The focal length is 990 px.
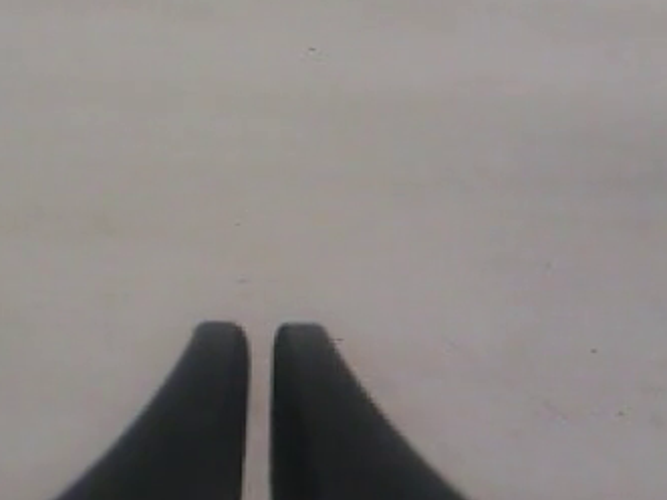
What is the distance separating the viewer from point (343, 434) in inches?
3.53

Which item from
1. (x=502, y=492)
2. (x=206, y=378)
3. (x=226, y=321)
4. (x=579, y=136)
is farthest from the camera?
(x=579, y=136)

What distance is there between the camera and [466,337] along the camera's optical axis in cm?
38.5

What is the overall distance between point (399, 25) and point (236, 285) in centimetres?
25.2

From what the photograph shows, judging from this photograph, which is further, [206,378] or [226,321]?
[226,321]

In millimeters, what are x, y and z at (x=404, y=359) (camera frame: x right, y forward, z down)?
(26, 373, 40)

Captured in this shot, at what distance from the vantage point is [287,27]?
576mm

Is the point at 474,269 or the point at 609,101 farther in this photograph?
the point at 609,101

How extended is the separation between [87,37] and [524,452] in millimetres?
347

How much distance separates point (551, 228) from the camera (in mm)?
442

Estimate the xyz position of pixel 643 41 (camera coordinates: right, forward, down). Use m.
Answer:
(0.181, 0.585, -0.122)

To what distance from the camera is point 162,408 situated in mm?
92

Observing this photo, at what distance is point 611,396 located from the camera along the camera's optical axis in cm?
36.7

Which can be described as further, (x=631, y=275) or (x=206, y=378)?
(x=631, y=275)

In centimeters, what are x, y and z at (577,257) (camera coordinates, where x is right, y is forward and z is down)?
(10.2, 42.7, 0.2)

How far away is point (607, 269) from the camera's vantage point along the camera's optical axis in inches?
16.62

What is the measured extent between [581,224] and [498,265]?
5.0cm

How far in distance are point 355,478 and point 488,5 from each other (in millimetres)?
565

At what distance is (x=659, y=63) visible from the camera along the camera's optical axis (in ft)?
1.858

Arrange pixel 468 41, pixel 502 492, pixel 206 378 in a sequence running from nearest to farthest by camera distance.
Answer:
pixel 206 378, pixel 502 492, pixel 468 41

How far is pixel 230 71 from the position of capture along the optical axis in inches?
20.92

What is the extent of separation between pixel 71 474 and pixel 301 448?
25.7 centimetres

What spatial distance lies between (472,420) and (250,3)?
0.336 m
